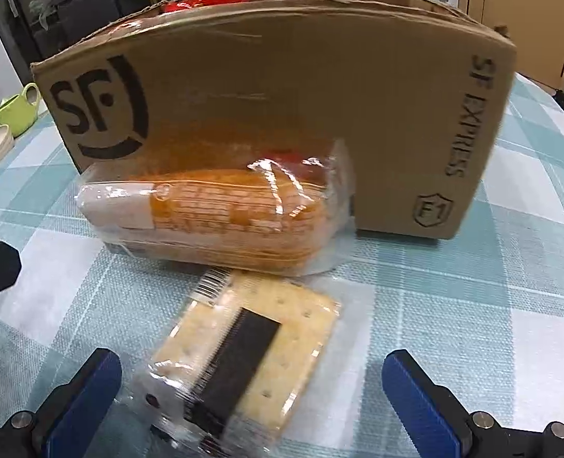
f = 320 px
Q1. Distance, the spot at pixel 338,283 to the spot at pixel 38,456 in centimeters?
A1. ~14.6 centimeters

Q2. Determine whether the spot at pixel 24,198 is located at a distance greater than 14 centimeters from the camera.
A2. yes

Q3. Which of these is closer to the viewer: the spot at pixel 38,456 or the spot at pixel 338,283?
A3. The spot at pixel 38,456 sits closer.

